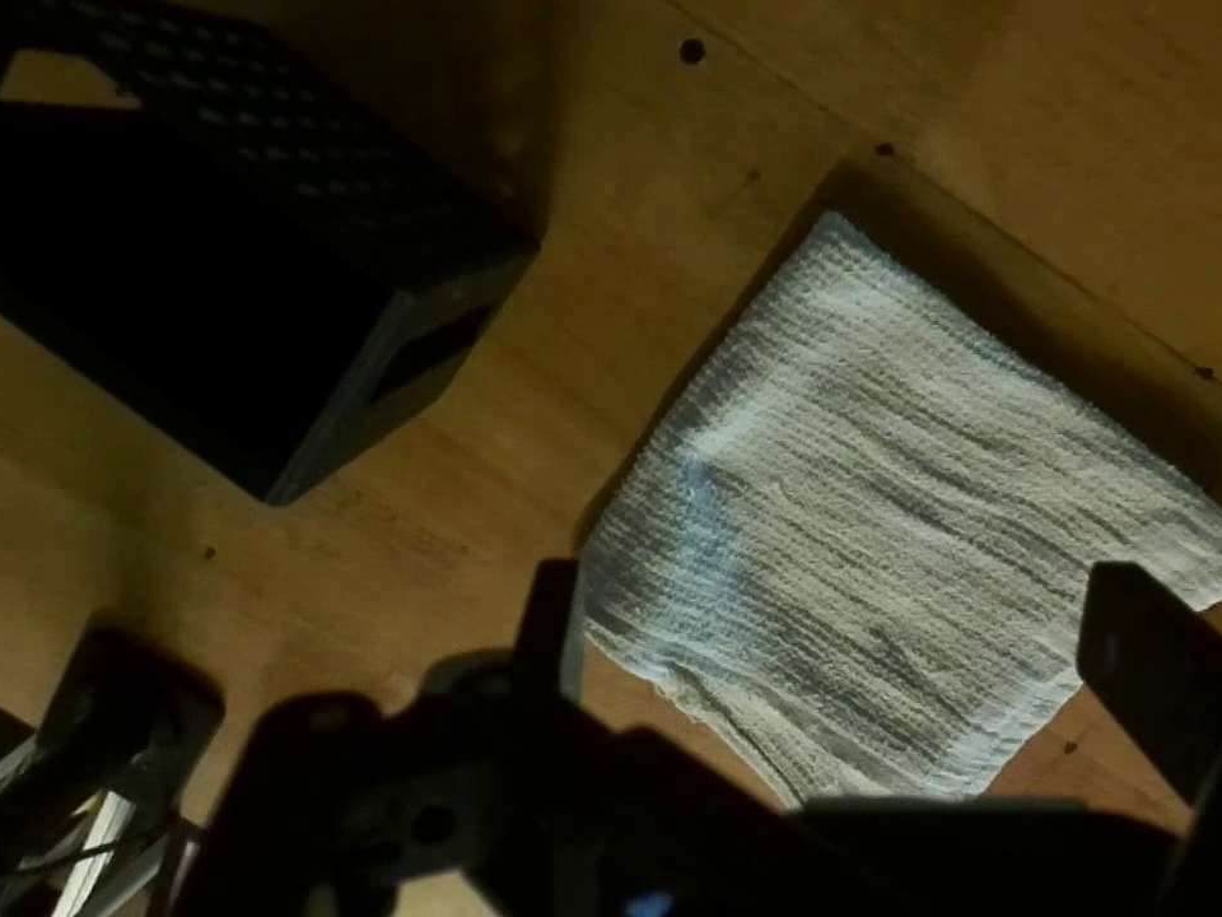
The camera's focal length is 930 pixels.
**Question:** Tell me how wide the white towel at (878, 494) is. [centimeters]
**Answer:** 20cm

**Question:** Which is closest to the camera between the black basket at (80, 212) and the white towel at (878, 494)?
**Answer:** The black basket

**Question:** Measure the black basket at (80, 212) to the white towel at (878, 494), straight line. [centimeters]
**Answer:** 30cm

